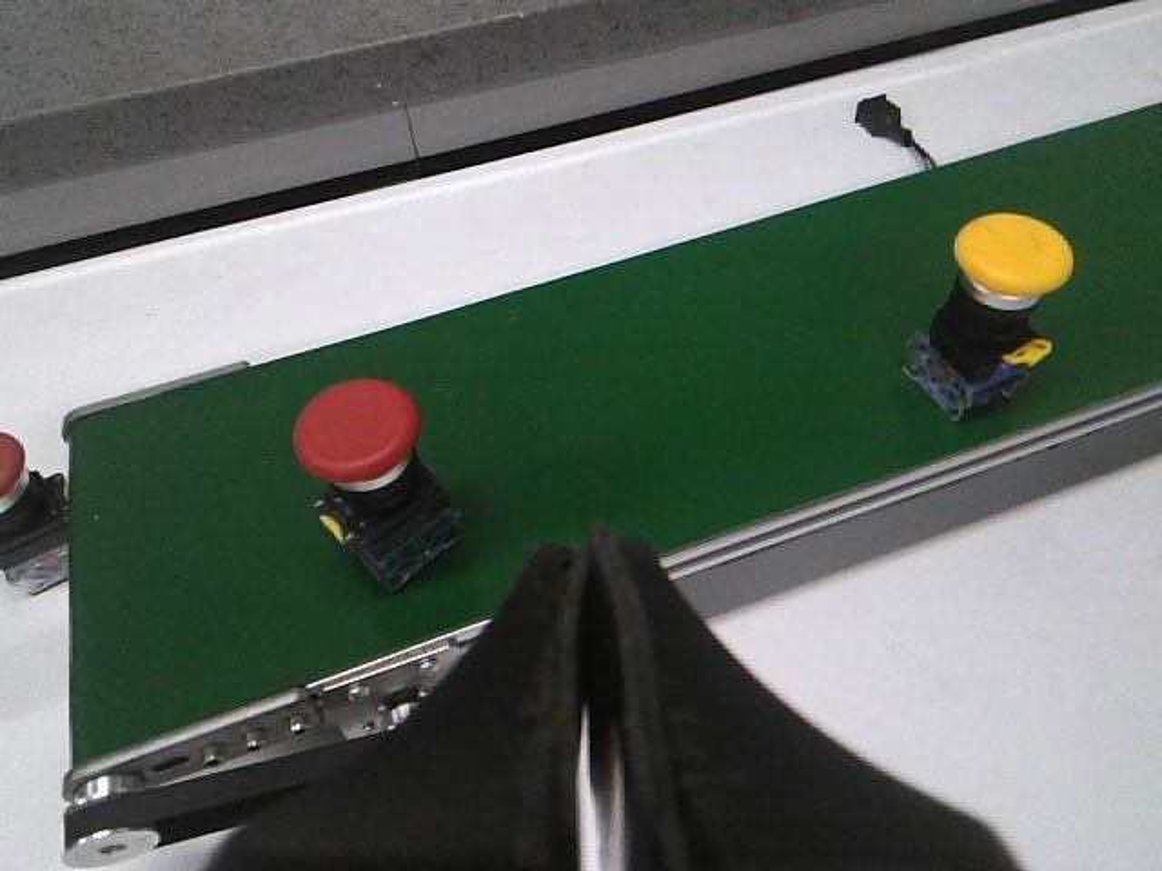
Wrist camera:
Teleop here, how wide is the button at (356,430) so I can set the jaws (m)? Reply in plain English.
Width-wise, the button at (356,430) comes in at 0.040 m.

I need to know which of the button at (356,430) and the matte green conveyor belt at (679,394) is farther from the camera. Reply in plain English.
Seen from the camera, of the button at (356,430) and the matte green conveyor belt at (679,394) the further one is the matte green conveyor belt.

Estimate, in the real 3D scene, the distance from the matte green conveyor belt at (679,394) to the button at (356,430). Report lengths in m. Reply in plain English.
A string stretched from the matte green conveyor belt at (679,394) to the button at (356,430) would measure 0.141 m.

